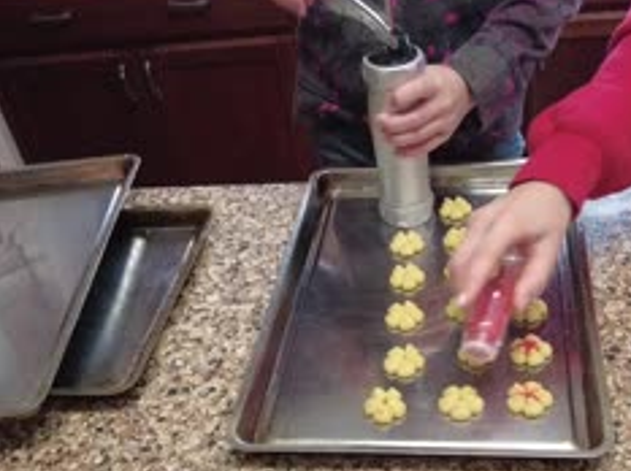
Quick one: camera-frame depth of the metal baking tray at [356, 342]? 0.81m
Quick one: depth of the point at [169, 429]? 0.74m
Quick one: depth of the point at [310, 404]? 0.76m
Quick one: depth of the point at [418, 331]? 0.81m
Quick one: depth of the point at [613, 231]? 0.88m
